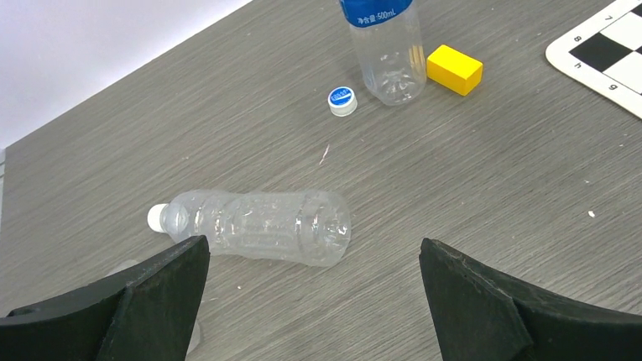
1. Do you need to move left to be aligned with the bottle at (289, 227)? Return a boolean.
true
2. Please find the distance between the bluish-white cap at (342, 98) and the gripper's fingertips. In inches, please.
10.9 inches
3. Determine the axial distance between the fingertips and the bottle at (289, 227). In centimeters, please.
8.3 centimeters
